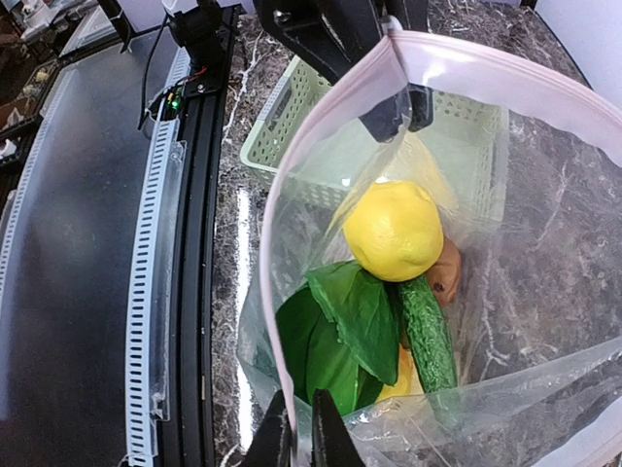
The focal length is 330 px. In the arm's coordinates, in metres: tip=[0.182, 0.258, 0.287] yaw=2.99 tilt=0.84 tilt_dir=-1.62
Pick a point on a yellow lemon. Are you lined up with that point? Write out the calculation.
Yellow lemon: pixel (394, 231)
Where the gripper would land if lowered straight down: (333, 374)
Error right in the picture ≈ 0.044 m
Error up in the picture ≈ 0.087 m
Picture right, in the arm's axes = (cos(yaw), sin(yaw)) = (cos(2.99), sin(2.99)) = (-0.989, 0.151)
Picture up, in the arm's axes = (-sin(yaw), cos(yaw)) = (-0.151, -0.989)
Move = error right × picture right + error up × picture up = 0.044 × (-0.989, 0.151) + 0.087 × (-0.151, -0.989) = (-0.057, -0.079) m
New position = tip + move = (0.182, 0.258) + (-0.057, -0.079) = (0.125, 0.179) m
Length of the move = √((-0.057)² + (-0.079)²) = 0.097 m
Lined up (within 0.02 m)? 0.097 ≥ 0.02, so no
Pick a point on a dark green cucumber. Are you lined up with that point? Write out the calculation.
Dark green cucumber: pixel (426, 326)
Where the gripper would land if lowered straight down: (333, 374)
Error right in the picture ≈ 0.064 m
Error up in the picture ≈ 0.032 m
Picture right, in the arm's axes = (cos(yaw), sin(yaw)) = (cos(2.99), sin(2.99)) = (-0.989, 0.151)
Picture up, in the arm's axes = (-sin(yaw), cos(yaw)) = (-0.151, -0.989)
Move = error right × picture right + error up × picture up = 0.064 × (-0.989, 0.151) + 0.032 × (-0.151, -0.989) = (-0.068, -0.022) m
New position = tip + move = (0.182, 0.258) + (-0.068, -0.022) = (0.114, 0.236) m
Length of the move = √((-0.068)² + (-0.022)²) = 0.071 m
Lined up (within 0.02 m)? 0.071 ≥ 0.02, so no
